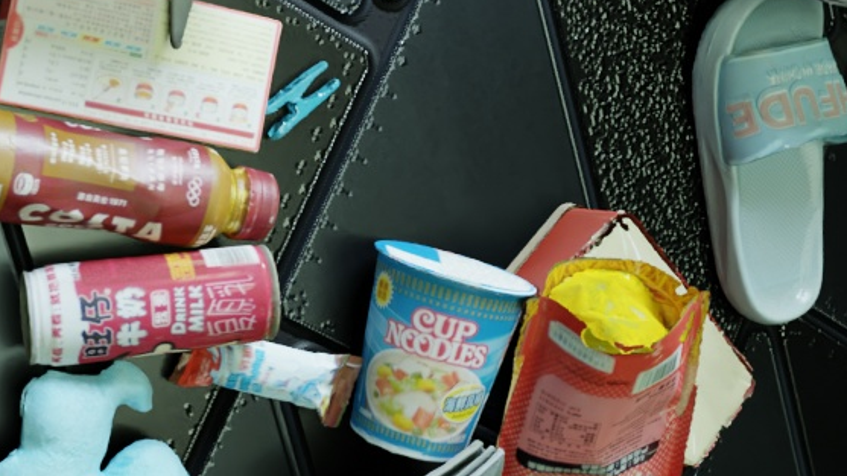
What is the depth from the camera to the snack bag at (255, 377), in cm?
79.7
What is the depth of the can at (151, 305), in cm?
74.9
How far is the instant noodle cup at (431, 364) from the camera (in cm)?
82.2
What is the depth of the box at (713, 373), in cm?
89.5
